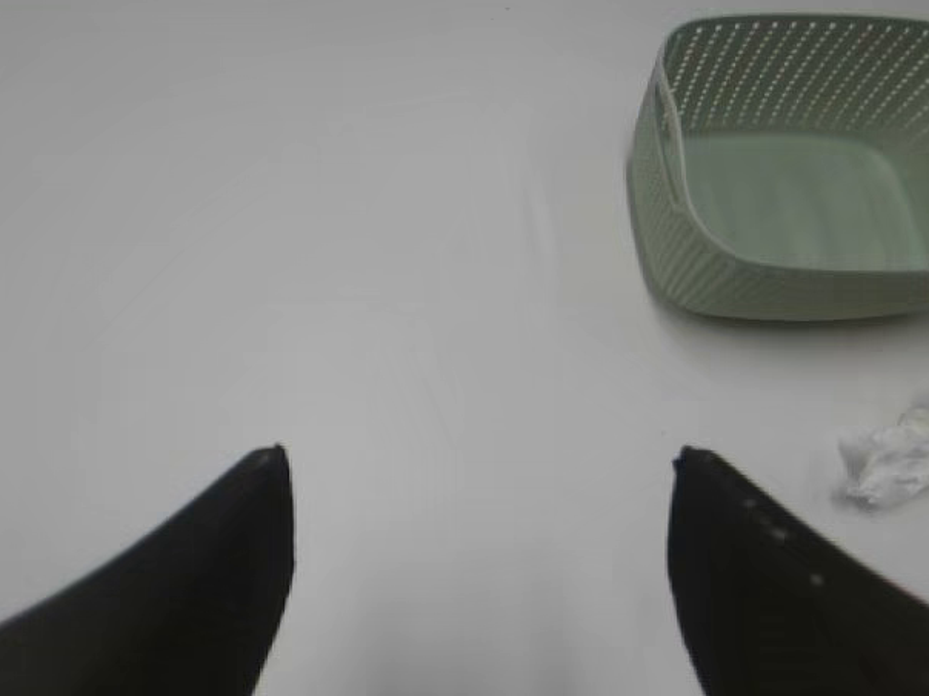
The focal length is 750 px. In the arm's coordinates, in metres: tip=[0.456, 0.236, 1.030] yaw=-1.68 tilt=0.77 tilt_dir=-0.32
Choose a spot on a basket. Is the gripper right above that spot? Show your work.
Basket: at (794, 159)
Where the gripper would land: (363, 579)
Offset right in the image: about 0.256 m
Offset up in the image: about 0.255 m
Image right, in the arm's axes = (cos(yaw), sin(yaw)) = (cos(-1.68), sin(-1.68)) = (-0.109, -0.994)
Image up, in the arm's axes = (-sin(yaw), cos(yaw)) = (0.994, -0.109)
Move = offset right * image right + offset up * image up = 0.256 * (-0.109, -0.994) + 0.255 * (0.994, -0.109) = (0.226, -0.282) m
New position = tip + move = (0.456, 0.236) + (0.226, -0.282) = (0.682, -0.046) m
Length of the move = sqrt(0.226^2 + (-0.282)^2) = 0.361 m
Lined up (within 0.02 m)? 0.361 >= 0.02, so no
